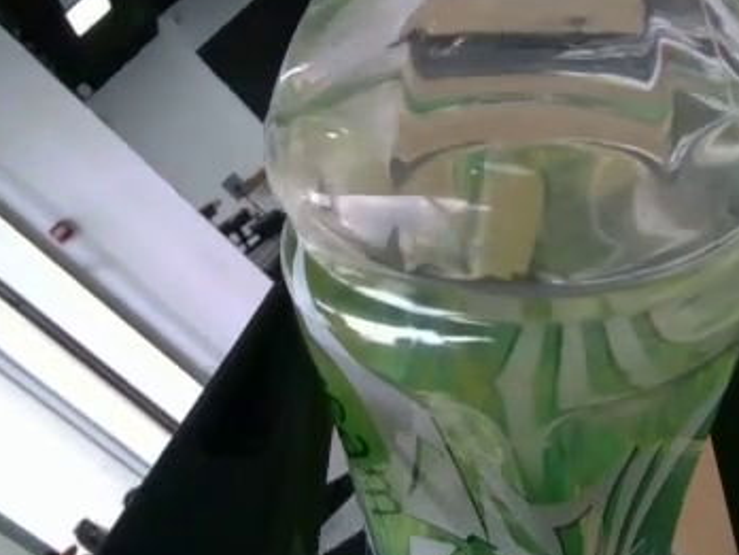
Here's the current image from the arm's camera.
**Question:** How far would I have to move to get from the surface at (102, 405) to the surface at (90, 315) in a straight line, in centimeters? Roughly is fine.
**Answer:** Estimated: 41cm.

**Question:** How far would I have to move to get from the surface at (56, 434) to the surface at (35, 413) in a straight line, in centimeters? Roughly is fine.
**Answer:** Estimated: 13cm.

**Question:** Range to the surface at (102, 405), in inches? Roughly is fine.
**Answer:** The surface at (102, 405) sits about 128in away.

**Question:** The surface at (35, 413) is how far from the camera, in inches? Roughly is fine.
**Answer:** About 129in.

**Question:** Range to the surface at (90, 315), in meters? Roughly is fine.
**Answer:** Depth: 3.15m.

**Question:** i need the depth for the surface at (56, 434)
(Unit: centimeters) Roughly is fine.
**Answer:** Somewhere near 325cm.

